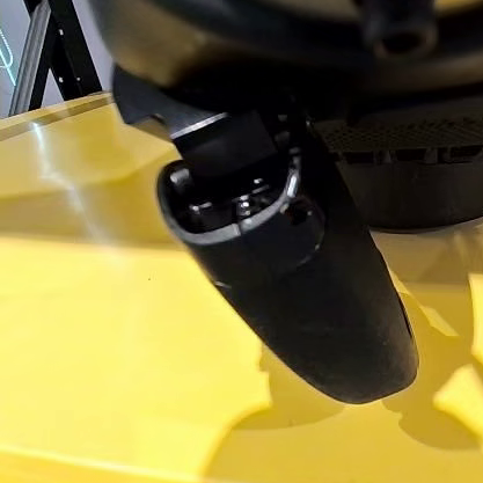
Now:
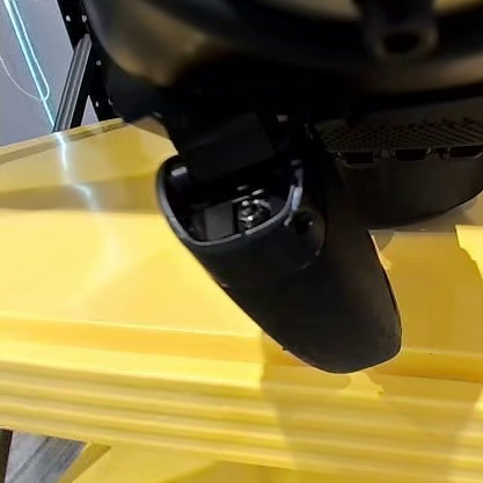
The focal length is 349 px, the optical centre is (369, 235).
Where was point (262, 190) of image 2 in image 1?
on the gripper
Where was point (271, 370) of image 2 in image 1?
out of view
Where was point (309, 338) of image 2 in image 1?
on the gripper
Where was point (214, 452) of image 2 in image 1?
out of view
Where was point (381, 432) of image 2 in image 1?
out of view
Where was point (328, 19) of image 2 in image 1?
on the gripper
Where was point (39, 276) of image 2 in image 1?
out of view
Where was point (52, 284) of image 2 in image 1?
out of view
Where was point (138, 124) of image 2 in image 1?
on the gripper
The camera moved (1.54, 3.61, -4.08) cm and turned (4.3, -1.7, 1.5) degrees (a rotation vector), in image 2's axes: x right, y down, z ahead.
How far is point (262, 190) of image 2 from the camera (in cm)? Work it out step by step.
In image 1: it moves with the camera, so can't triangulate
Depth by eye ≈ 5.5 cm
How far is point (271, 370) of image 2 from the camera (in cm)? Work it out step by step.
In image 1: out of view, so can't triangulate
Depth by eye ≈ 10.6 cm
